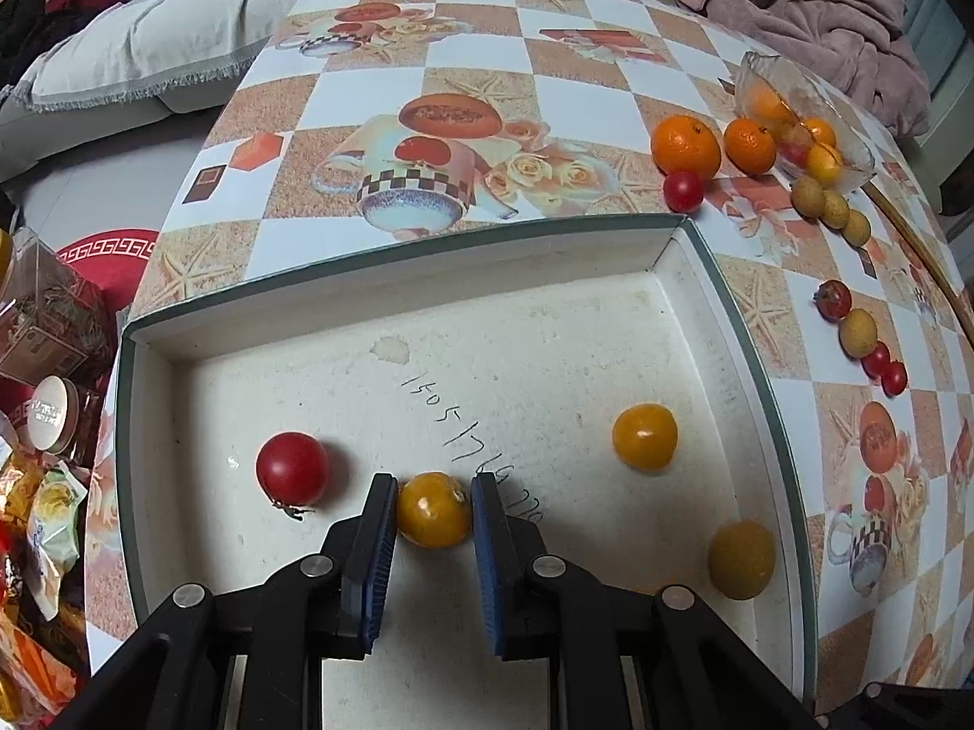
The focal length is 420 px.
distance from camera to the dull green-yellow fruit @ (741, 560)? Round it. approx. 10 cm
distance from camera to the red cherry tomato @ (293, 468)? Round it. approx. 11 cm
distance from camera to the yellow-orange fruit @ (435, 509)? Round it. approx. 11 cm
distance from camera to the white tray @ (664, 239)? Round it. approx. 14 cm
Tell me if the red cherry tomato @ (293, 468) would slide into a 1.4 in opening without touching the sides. yes
